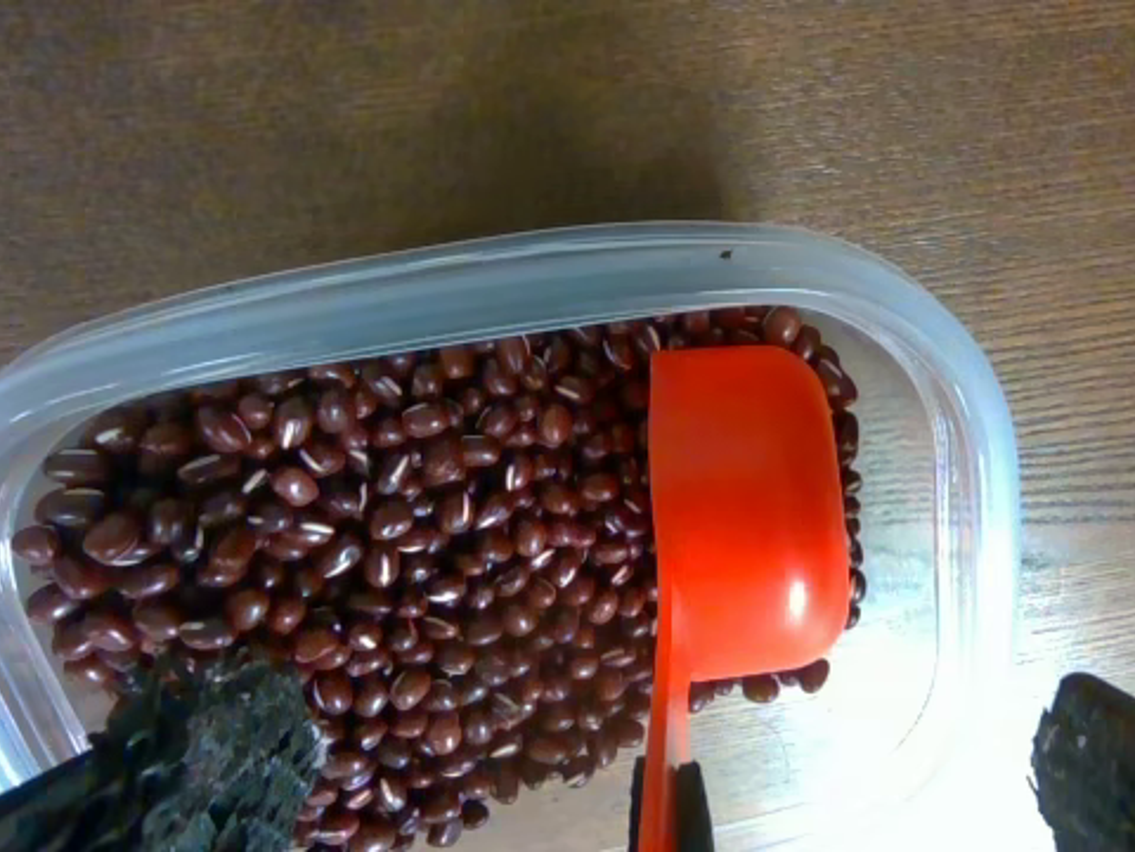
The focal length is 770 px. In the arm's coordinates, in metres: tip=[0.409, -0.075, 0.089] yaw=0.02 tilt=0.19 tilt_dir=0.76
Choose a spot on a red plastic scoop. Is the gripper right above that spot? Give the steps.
Red plastic scoop: pixel (750, 536)
Spot straight below the gripper: (644, 530)
Error right in the picture: about 0.014 m
Error up in the picture: about 0.009 m
Picture right, in the arm's axes = (cos(yaw), sin(yaw)) = (cos(0.02), sin(0.02)) = (1.000, 0.020)
Picture up, in the arm's axes = (-sin(yaw), cos(yaw)) = (-0.020, 1.000)
Move = error right * picture right + error up * picture up = 0.014 * (1.000, 0.020) + 0.009 * (-0.020, 1.000) = (0.014, 0.009) m
Target = tip + move = (0.409, -0.075) + (0.014, 0.009) = (0.423, -0.066) m
Length of the move = sqrt(0.014^2 + 0.009^2) = 0.017 m
Lined up (within 0.02 m)? 0.017 < 0.02, so yes
